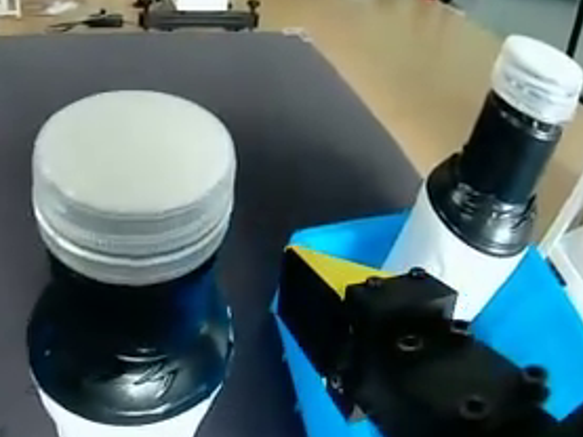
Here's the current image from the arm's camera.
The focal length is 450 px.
- please estimate depth for the spot at (x=304, y=314)
Options: 18.1 centimeters | 30.8 centimeters | 10.6 centimeters
- 10.6 centimeters
- Which is further into the scene, the spot at (x=289, y=408) or the spot at (x=306, y=93)?
Options: the spot at (x=306, y=93) | the spot at (x=289, y=408)
- the spot at (x=306, y=93)
- Compute the depth of the spot at (x=211, y=253) in camera coordinates.
Options: 2.4 centimeters | 4.6 centimeters | 8.8 centimeters
- 8.8 centimeters
- what is distance of the spot at (x=430, y=160) to the camera
Options: 188.3 centimeters | 384.4 centimeters | 269.1 centimeters | 549.3 centimeters
- 188.3 centimeters
- Distance, the spot at (x=211, y=253) to the spot at (x=430, y=160)?
Options: 90.2 centimeters | 191.6 centimeters
- 191.6 centimeters
